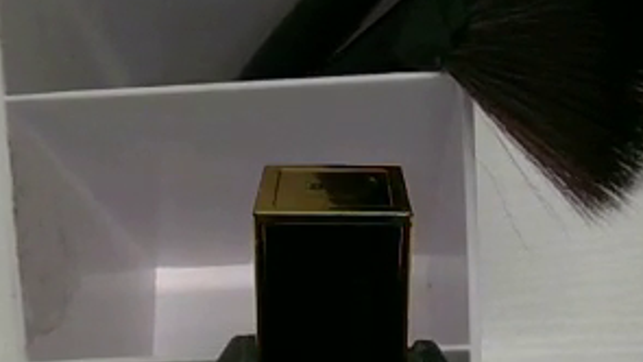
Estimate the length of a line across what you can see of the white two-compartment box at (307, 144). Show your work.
True size ≈ 9.5 cm
Opposite edges: (12, 170), (472, 131)
Apparent size = √((472 − 12)² + (170 − 131)²) = 462 px
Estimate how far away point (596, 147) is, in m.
0.140
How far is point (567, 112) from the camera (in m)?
0.142
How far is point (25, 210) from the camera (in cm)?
17.8
